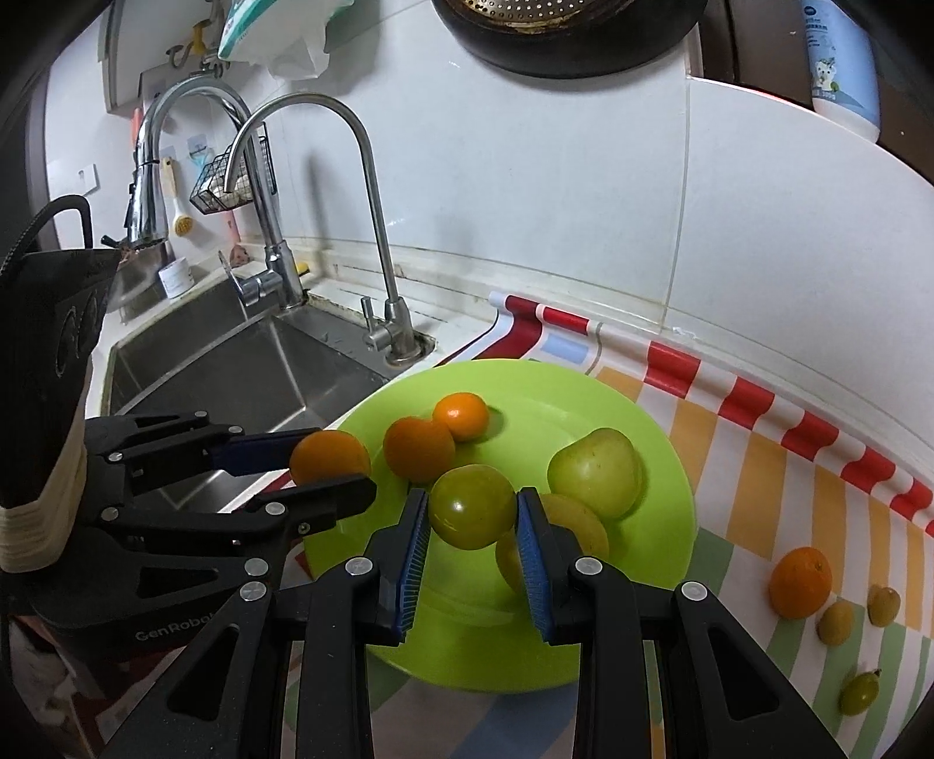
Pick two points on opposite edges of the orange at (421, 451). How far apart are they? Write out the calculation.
Real span ≈ 4.0 cm
Opposite edges: (383, 445), (454, 457)
Span in the image = √((454 − 383)² + (457 − 445)²) = 72 px
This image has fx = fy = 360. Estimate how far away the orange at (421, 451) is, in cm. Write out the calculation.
Depth = focal length × real span ÷ span in the image = 360 × 4.0 ÷ 72 = 20.0 cm
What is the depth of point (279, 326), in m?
0.48
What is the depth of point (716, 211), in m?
0.18
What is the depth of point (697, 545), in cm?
16.4
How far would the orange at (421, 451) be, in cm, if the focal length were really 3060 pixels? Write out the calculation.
Depth = focal length × real span ÷ span in the image = 3060 × 4.0 ÷ 72 = 170.0 cm
